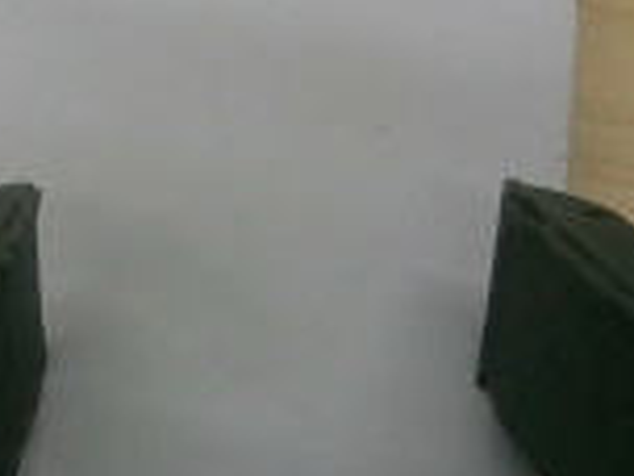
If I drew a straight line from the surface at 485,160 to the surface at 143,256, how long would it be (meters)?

Approx. 0.048 m.

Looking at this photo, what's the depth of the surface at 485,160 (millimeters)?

Approx. 127 mm.

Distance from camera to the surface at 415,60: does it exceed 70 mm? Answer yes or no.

Yes.

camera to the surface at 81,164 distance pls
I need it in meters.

Approx. 0.118 m.

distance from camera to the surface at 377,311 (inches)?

Approx. 4.5 in.

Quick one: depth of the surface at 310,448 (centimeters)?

Approx. 10.6 cm.

